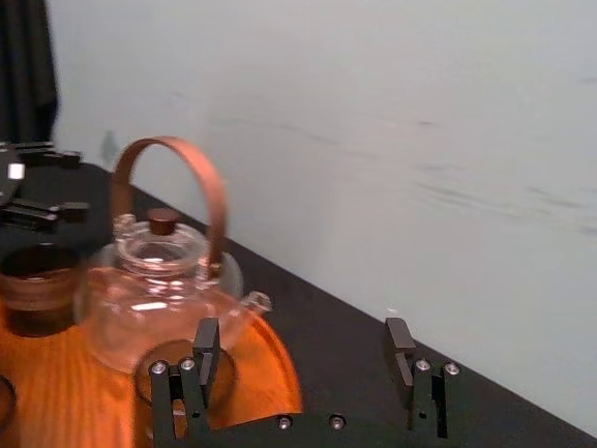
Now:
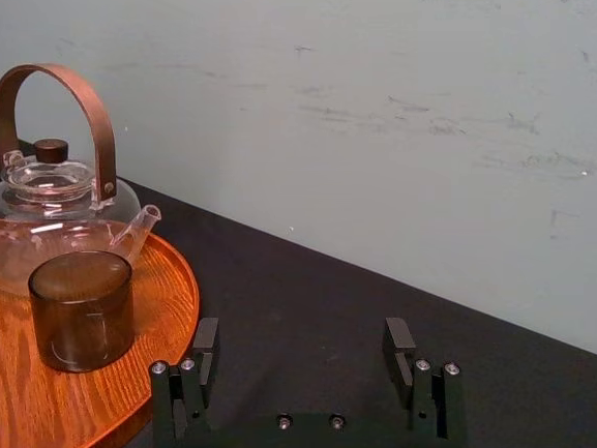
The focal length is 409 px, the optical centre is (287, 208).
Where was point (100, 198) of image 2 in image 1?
[207, 276]
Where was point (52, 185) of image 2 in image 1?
[161, 260]
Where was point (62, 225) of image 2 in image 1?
[166, 304]
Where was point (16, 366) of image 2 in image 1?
out of view
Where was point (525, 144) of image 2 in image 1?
out of view
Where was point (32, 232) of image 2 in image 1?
[136, 308]
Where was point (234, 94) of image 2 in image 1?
[341, 161]
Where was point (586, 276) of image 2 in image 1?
out of view
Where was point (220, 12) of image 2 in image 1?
[335, 78]
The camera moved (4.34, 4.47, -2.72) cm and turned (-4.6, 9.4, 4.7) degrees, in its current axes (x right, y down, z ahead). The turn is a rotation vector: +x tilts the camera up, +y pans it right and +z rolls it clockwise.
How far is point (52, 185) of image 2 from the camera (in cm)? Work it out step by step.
In image 1: (161, 260)
Lens distortion: small
Corrected for the turn = (161, 260) rotated by (4.6, -9.4, -4.7) degrees = (88, 243)
Disparity in y = 243 - 185 = 58 px
Pixels from centre = 243 - 208 = 35 px
Depth = (focal length · move down - pixels from centre · move ahead) / disparity = (409 · 4.47 - 35 · (-2.72)) / 58 = (1828.23 - (-95.2)) / 58 = 1923.43 / 58 = 33.2 cm
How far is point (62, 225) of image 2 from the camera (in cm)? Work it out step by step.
In image 1: (166, 304)
Lens distortion: small
Corrected for the turn = (166, 304) rotated by (4.6, -9.4, -4.7) degrees = (99, 288)
Disparity in y = 288 - 225 = 63 px
Pixels from centre = 288 - 208 = 80 px
Depth = (focal length · move down - pixels from centre · move ahead) / disparity = (409 · 4.47 - 80 · (-2.72)) / 63 = (1828.23 - (-217.6)) / 63 = 2045.83 / 63 = 32.5 cm
